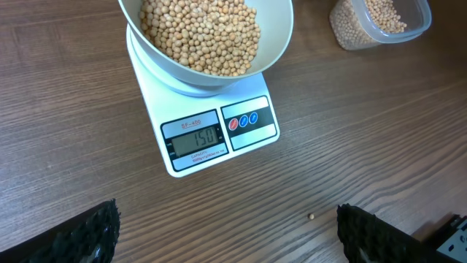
Moving forward 110 mm along where it's aimed, does the hand stay short of the bowl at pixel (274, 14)?
yes
Shift needed to aim at the bowl, excluding any forward motion?
right 45 mm, up 74 mm
The scale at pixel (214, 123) sideways from the fingers: how far?
left 23 mm
What's the approach distance from the fingertips to the scale?
around 184 mm
